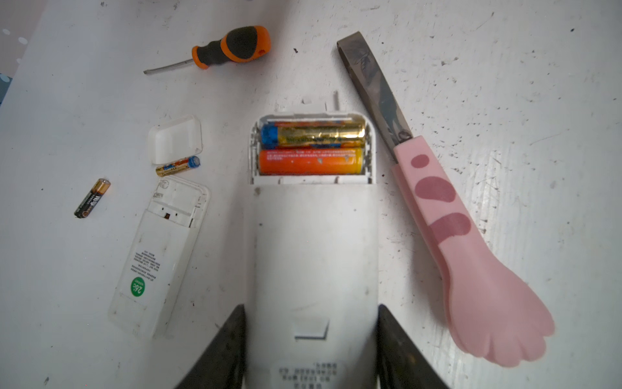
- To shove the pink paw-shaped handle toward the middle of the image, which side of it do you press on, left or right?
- right
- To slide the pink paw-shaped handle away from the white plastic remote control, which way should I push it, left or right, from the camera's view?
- right
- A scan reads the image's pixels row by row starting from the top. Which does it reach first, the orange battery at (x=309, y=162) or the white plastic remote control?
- the orange battery
